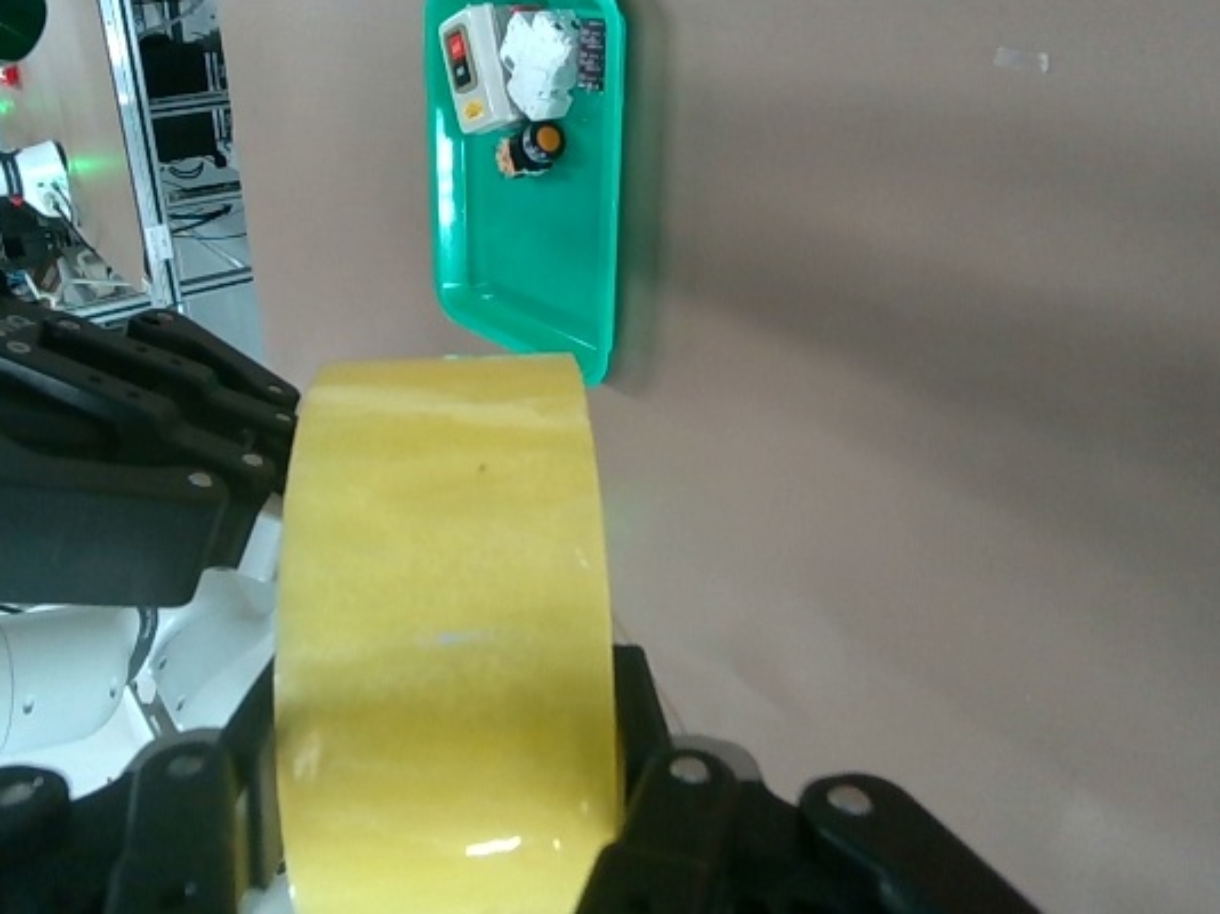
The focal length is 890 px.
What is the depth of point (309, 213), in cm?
122.3
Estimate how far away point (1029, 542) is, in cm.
53.2
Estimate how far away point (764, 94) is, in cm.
59.5
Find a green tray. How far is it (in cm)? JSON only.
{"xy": [524, 245], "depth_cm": 84.1}
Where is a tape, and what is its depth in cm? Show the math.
Location: (446, 725)
Opposite edges: (279, 635), (608, 635)
Apparent size = 608 − 279 = 329 px
Real size ≈ 4.7 cm
Depth = focal length × real size / apparent size = 890 × 4.7 / 329 = 12.7 cm
